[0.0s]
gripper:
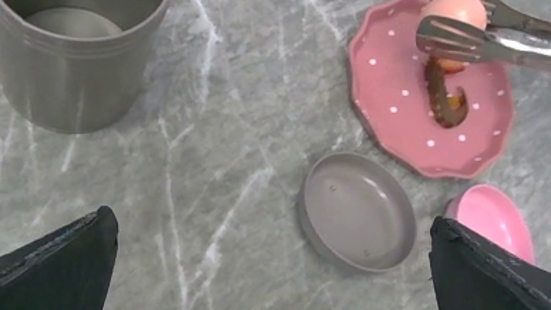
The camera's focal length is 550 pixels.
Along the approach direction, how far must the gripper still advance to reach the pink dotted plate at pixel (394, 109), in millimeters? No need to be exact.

About 302mm.

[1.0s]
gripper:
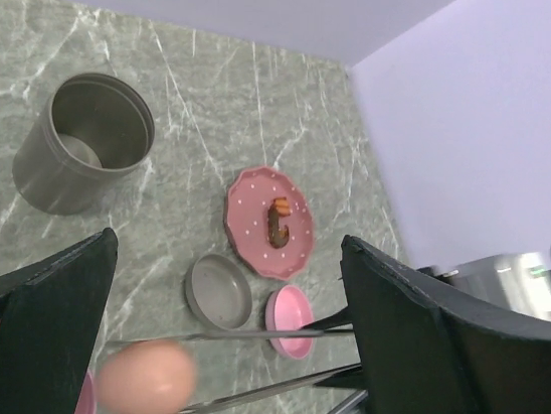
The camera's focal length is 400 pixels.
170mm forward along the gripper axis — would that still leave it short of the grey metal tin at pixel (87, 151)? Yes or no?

Yes.

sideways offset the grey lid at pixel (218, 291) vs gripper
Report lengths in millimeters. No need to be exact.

Left: 32mm.

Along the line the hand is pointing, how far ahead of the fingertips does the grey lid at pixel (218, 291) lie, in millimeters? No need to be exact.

About 178mm.

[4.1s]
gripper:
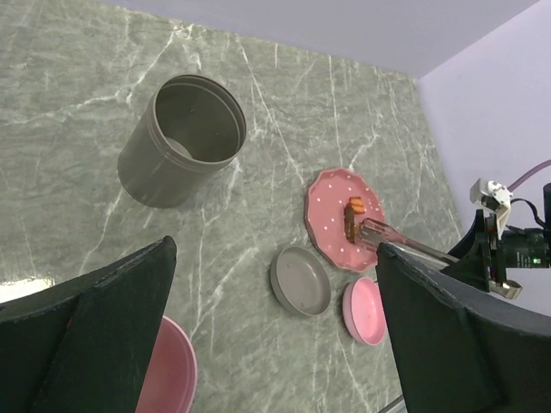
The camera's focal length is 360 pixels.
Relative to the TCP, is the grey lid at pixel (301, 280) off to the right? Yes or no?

Yes.

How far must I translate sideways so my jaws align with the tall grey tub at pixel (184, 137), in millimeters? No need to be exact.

Left: 142mm.

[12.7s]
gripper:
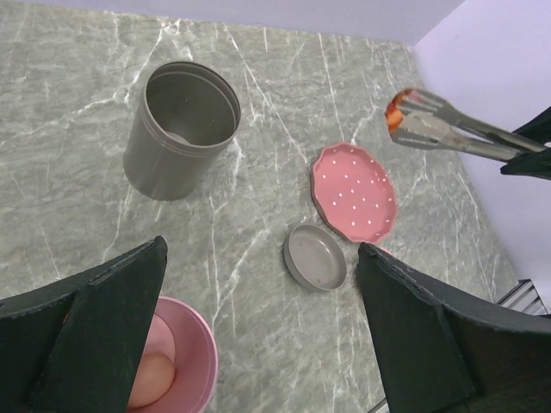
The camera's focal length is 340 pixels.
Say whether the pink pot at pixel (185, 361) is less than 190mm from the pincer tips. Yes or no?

No.

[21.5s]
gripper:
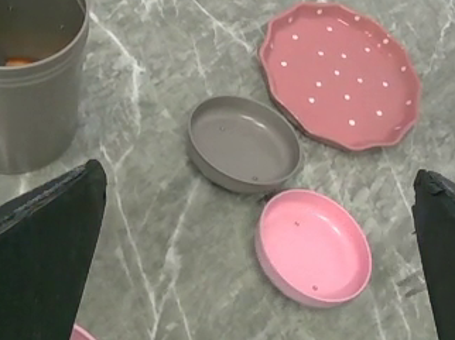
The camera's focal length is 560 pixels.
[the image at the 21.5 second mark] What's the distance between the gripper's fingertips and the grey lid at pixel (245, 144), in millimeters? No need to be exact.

About 405mm.

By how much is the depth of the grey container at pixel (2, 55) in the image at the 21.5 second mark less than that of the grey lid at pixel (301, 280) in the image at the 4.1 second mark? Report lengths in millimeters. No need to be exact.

103mm.

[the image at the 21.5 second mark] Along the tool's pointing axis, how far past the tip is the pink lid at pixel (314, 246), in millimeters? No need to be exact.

About 152mm.

